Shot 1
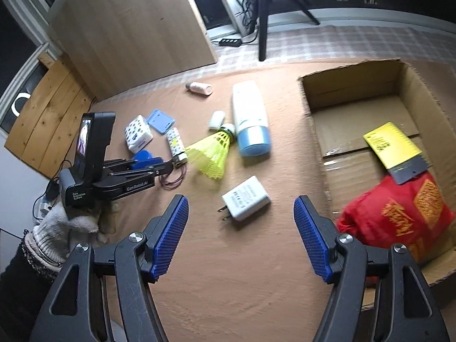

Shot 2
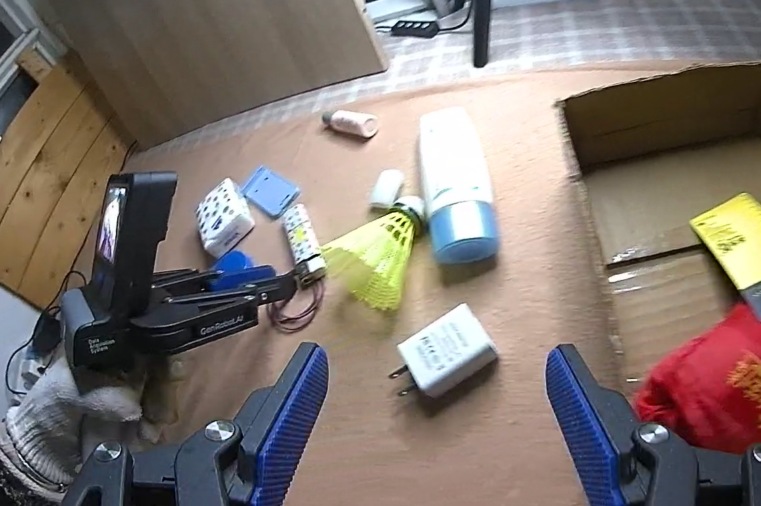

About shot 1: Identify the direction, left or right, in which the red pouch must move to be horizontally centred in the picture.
left

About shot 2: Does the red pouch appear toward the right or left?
right

